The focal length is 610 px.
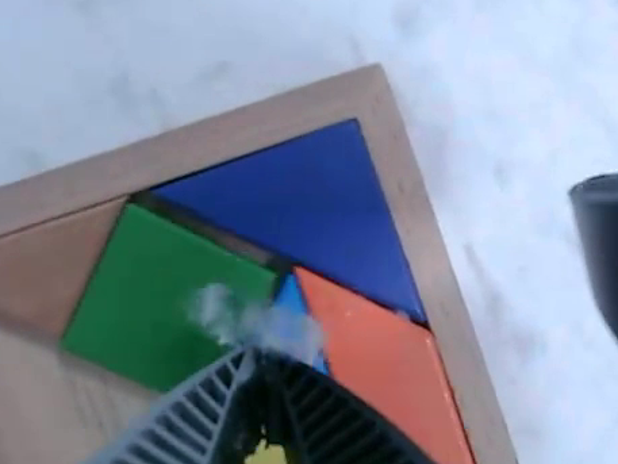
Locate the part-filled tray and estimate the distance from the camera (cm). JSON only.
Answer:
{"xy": [411, 188], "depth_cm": 12.6}

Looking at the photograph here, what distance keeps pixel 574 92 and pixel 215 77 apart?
0.073 metres

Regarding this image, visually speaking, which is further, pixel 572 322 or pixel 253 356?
pixel 572 322

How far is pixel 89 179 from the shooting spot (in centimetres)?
11.9

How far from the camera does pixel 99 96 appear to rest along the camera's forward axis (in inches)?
4.85

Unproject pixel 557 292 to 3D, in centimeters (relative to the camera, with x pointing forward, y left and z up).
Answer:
(13.6, -5.4, -1.3)

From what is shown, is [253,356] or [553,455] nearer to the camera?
[253,356]

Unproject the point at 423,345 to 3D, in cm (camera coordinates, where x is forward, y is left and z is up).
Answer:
(12.8, -2.4, -2.4)

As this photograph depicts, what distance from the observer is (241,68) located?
12.5 centimetres

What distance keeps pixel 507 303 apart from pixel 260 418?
0.060m

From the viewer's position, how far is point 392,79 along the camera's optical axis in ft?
0.418

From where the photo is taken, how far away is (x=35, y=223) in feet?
0.394

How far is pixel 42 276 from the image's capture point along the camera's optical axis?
0.122m

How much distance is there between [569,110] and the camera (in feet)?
0.425

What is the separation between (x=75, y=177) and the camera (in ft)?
0.390

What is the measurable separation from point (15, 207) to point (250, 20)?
59 mm

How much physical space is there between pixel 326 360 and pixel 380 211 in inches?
1.27
